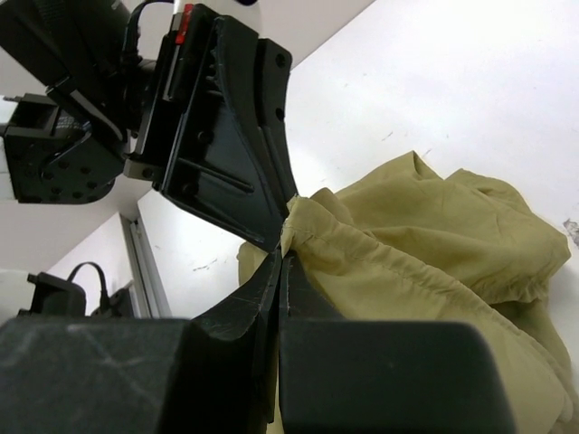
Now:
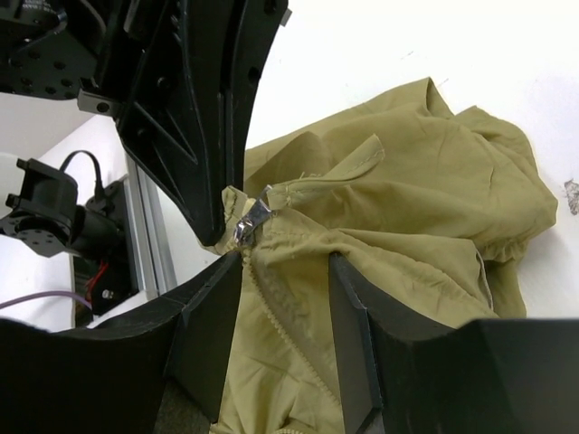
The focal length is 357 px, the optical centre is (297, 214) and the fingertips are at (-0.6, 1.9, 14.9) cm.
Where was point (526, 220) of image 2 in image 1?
[544, 251]
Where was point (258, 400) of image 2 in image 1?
out of view
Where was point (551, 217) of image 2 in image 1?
[565, 249]
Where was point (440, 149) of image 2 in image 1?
[442, 206]
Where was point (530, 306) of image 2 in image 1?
[572, 350]
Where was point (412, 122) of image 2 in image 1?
[410, 185]
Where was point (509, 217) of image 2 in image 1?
[527, 250]
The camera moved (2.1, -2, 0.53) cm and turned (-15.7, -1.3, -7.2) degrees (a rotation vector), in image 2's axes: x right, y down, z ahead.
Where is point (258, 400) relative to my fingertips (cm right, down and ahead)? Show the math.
Match in image 1: out of view, so can't triangulate
Depth by eye: about 27.3 cm
Right of the camera: about -3.0 cm
Down from the camera: about 14.4 cm
From the fingertips = (right, down, depth) - fingertips = (-3.0, 14.4, 27.3) - (-0.6, 1.9, 14.9) = (-2.4, 12.5, 12.4) cm
Between the fingers? no
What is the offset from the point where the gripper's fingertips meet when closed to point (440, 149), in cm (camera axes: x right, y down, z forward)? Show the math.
Match in image 1: (442, 206)
Lens distortion: small
With the camera's turn undone = (442, 206) rotated by (15.7, 1.3, 7.2) degrees = (463, 125)
Disparity in y = 125 - 149 = -24 px
Pixels from centre = 125 - 214 = -89 px
Depth = (focal length * move down - pixels from centre * move ahead) / disparity = (357 * (-2) - (-89) * 0.53) / (-24) = (-714 - (-47.17)) / (-24) = -666.83 / (-24) = 27.8 cm
Right of the camera = (x - centre x) * depth / focal length = (440 - 297) * 27.8 / 357 = 11.1 cm
Down from the camera = (y - centre y) * depth / focal length = (149 - 214) * 27.8 / 357 = -5.1 cm
From the fingertips = (right, down, depth) - fingertips = (11.1, -5.1, 27.8) - (-0.6, 1.9, 14.9) = (11.7, -7.0, 12.9) cm
Between the fingers? no
